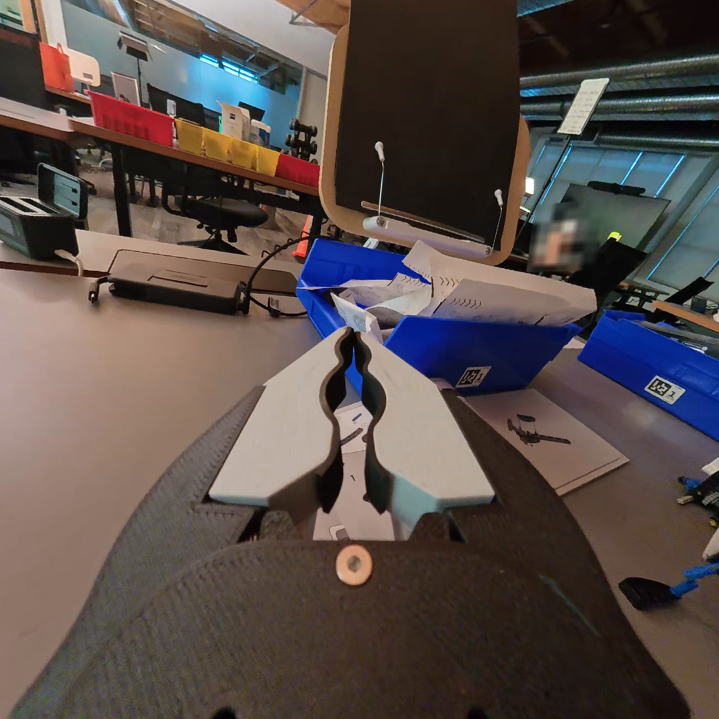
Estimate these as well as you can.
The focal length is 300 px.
> Let me know the depth of the surface at (350, 268). Report lengths in m.
0.412 metres
> Is the camera closer to the surface at (151, 136) than to the surface at (512, 502)? Reply YES or NO.
NO
> please estimate depth for the surface at (372, 322)
Report lengths in m.
0.258 metres
> Given 4 metres, is the surface at (190, 227) nearer the camera than that? Reply YES or NO.
YES
> Report the depth value at the surface at (132, 409). Report lengths in m.
0.214 metres
> Find the distance between the surface at (599, 340) and the camera. Report lengths in m.
0.561 metres
